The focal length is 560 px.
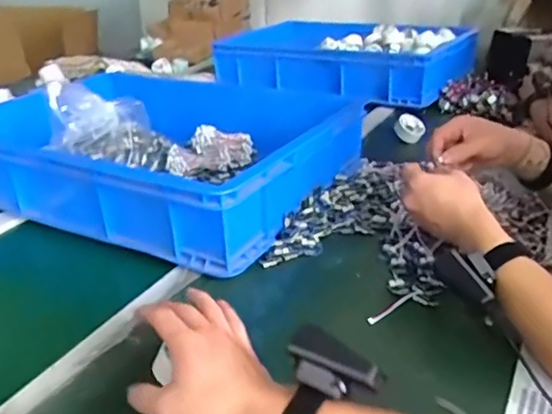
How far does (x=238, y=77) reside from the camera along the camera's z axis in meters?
1.43

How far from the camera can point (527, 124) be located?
1231mm

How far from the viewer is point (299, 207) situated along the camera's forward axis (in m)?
0.78

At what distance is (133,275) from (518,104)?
925 millimetres

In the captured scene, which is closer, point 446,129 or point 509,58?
point 446,129

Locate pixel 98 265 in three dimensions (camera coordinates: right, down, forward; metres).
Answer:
(-0.250, 0.082, 0.788)

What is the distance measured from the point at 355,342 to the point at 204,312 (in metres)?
0.17

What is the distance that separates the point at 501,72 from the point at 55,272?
1084mm

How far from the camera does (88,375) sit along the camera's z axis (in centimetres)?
51.4

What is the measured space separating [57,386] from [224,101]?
0.75m

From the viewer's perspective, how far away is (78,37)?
89.80 inches

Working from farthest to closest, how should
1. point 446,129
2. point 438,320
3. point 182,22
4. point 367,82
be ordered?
1. point 182,22
2. point 367,82
3. point 446,129
4. point 438,320

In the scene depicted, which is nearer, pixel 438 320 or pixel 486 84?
pixel 438 320

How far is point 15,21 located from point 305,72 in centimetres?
144.2

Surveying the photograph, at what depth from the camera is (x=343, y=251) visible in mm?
725

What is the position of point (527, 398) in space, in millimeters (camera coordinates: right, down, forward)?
(225, 172, 500)

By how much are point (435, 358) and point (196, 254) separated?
293 mm

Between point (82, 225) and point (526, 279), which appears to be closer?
point (526, 279)

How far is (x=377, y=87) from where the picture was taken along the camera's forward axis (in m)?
1.24

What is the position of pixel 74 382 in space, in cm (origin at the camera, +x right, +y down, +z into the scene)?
(-18.2, 15.9, 50.5)

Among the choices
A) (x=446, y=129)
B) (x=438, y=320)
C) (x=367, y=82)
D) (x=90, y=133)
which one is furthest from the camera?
(x=367, y=82)

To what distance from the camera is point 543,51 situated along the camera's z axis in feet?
4.59

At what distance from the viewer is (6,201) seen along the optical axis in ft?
2.73
